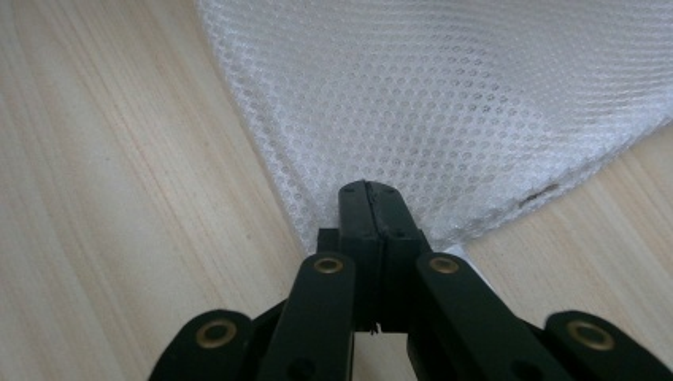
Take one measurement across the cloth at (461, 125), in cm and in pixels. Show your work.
Actual size ≈ 14.3 cm
Opposite edges: (248, 125), (665, 125)
Size in the image = 665 − 248 = 417 px
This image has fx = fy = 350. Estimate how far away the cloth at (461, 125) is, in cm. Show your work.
Depth = focal length × actual size / size in the image = 350 × 14.3 / 417 = 12.0 cm
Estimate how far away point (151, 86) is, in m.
0.124
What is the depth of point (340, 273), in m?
0.060
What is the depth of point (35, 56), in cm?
12.5
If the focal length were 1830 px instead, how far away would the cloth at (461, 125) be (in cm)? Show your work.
Depth = focal length × actual size / size in the image = 1830 × 14.3 / 417 = 62.8 cm
